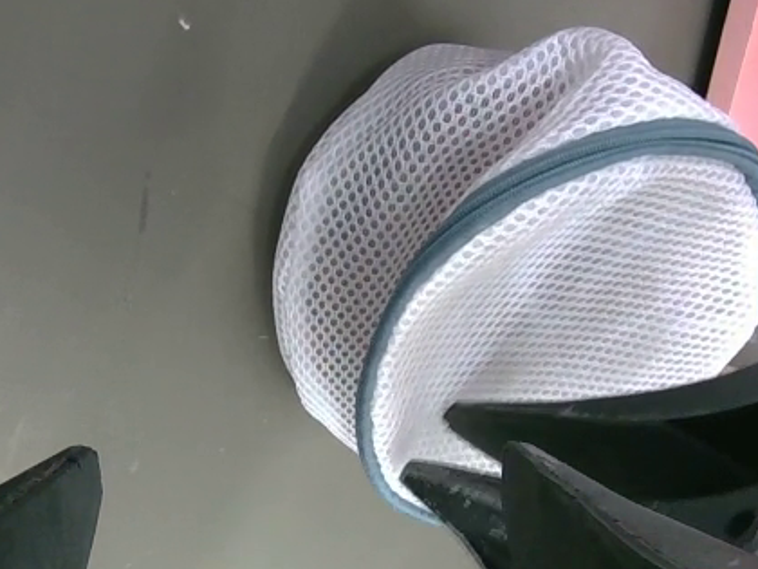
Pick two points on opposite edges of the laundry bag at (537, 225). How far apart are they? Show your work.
Physical span ~ 15.9 cm
Edge pixels: (284, 355), (731, 127)
Span in pixels = sqrt((731 - 284)**2 + (355 - 127)**2) = 502 px
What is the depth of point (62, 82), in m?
0.207
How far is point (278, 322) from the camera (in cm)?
27.3
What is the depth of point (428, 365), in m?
0.231
